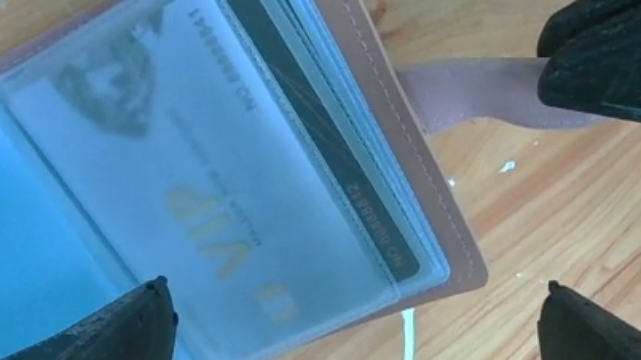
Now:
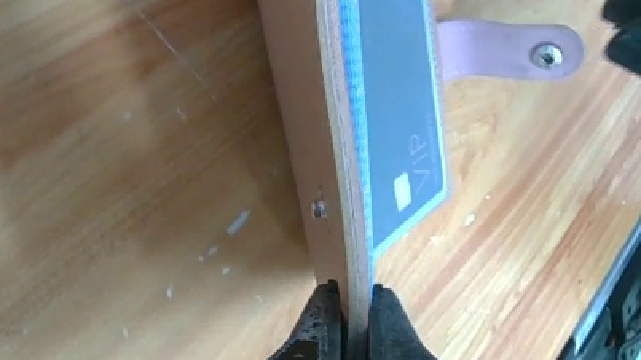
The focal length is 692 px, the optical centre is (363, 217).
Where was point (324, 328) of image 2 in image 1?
on the gripper
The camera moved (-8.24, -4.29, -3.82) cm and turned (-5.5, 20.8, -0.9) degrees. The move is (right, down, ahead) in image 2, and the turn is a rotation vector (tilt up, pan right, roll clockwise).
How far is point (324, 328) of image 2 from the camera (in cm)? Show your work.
Same point in image 1: it moves with the camera, so can't triangulate
Depth ≈ 11.3 cm
